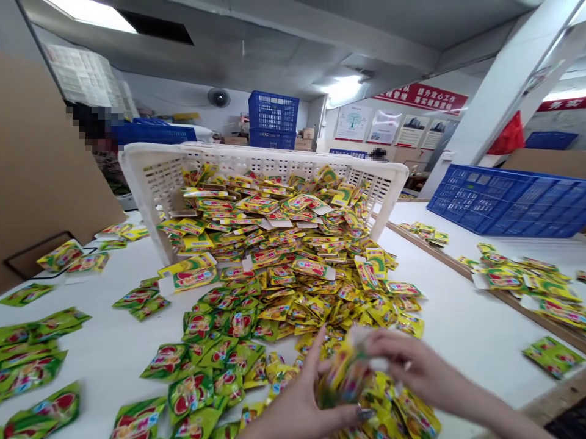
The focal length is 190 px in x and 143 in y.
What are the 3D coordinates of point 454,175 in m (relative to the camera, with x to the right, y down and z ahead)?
(1.049, -0.382, 1.142)

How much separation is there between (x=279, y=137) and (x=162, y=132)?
1.23m

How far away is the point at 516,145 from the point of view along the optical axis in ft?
4.34

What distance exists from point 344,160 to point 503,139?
6.255 ft

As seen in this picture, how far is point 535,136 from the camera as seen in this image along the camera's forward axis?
391.4 cm

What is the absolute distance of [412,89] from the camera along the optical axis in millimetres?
4016

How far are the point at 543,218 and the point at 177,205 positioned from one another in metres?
1.78

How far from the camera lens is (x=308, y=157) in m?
0.41

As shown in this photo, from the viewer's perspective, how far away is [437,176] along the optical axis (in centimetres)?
184.5

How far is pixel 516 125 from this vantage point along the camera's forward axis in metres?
1.25

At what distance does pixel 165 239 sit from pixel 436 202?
1.58 meters

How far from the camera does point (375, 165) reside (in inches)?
17.70

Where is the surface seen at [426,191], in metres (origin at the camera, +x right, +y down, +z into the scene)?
(1.444, -0.407, 1.926)

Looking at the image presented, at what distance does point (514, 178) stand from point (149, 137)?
2.95 metres

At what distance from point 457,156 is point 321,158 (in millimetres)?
2057

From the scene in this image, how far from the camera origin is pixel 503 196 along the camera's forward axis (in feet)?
2.86

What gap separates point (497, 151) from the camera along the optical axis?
145.1cm

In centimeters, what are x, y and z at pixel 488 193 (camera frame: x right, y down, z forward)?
(107.3, -19.3, 95.1)
